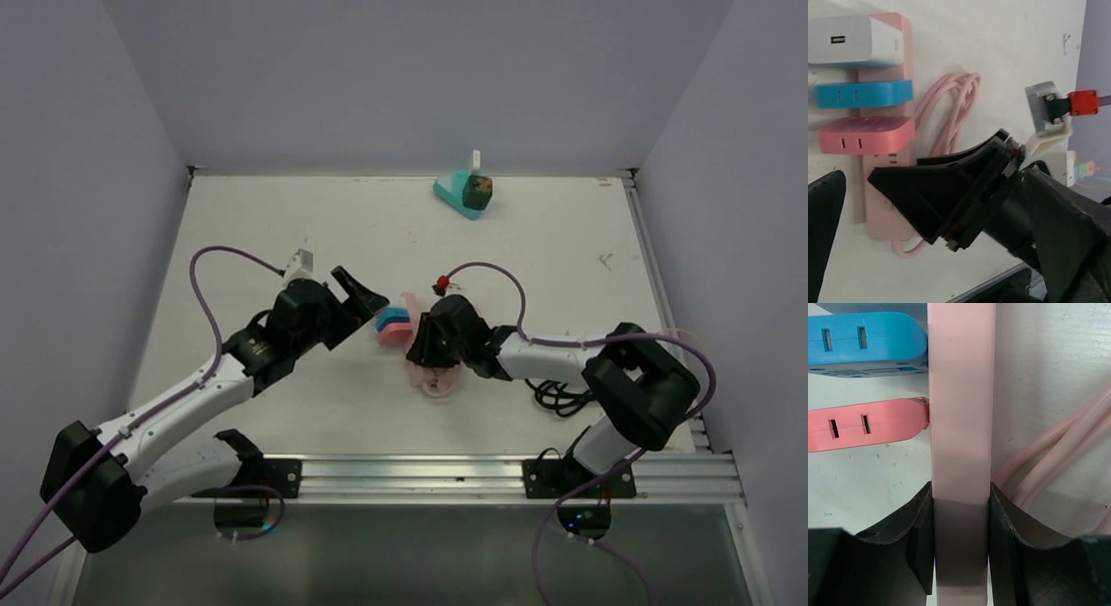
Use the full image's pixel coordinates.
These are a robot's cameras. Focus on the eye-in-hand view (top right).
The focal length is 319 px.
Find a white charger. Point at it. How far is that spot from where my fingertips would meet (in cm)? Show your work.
Where the fingertips would meet: pixel (935, 175), depth: about 14.8 cm
White charger: pixel (849, 40), depth: about 21.4 cm
Ahead = object depth - fingertip depth = 21.4 - 14.8 = 6.6 cm
Right of the fingertips: about -6.2 cm
Down from the fingertips: about -8.0 cm
Straight-line distance = sqrt(ahead^2 + right^2 + down^2) = sqrt(6.6^2 + (-6.2)^2 + (-8.0)^2) = 12.1 cm
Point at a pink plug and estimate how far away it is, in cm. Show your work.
Pixel: (865, 136)
Edge pixels: (818, 135), (914, 135)
Size in pixels = 914 - 818 = 96 px
Actual size: about 7.1 cm
Distance from the camera = focal length * actual size / size in pixels = 319 * 7.1 / 96 = 23.6 cm
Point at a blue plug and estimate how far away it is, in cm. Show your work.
Pixel: (861, 94)
Edge pixels: (815, 97), (912, 92)
Size in pixels = sqrt((912 - 815)^2 + (97 - 92)^2) = 97 px
Actual size: about 7.1 cm
Distance from the camera = focal length * actual size / size in pixels = 319 * 7.1 / 97 = 23.3 cm
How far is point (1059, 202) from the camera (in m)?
0.104
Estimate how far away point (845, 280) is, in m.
0.302
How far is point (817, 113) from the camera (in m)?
0.265
